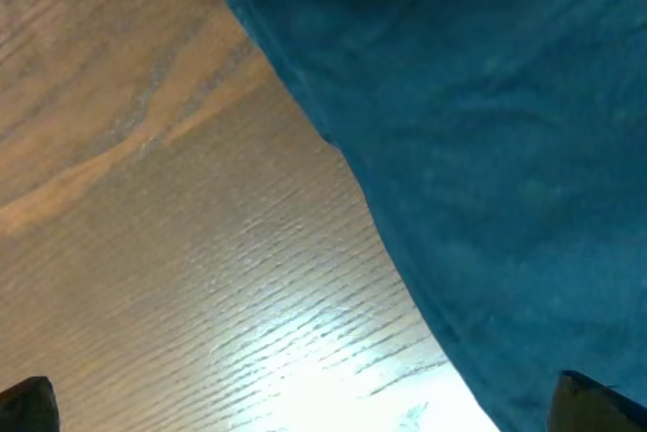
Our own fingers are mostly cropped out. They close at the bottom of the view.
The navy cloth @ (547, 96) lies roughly 19.2 centimetres from the fingertips.
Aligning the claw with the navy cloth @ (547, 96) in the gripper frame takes 10.9 centimetres right and 3.5 centimetres up.
